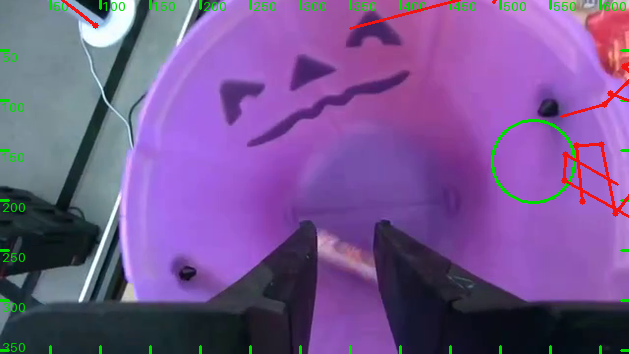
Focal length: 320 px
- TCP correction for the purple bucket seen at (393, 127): Right 42 millimetres and up 14 millimetres.
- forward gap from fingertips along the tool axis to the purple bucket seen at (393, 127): 121 millimetres.
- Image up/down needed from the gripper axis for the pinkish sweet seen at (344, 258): Down.
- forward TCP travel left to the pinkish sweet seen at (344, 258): 91 millimetres.
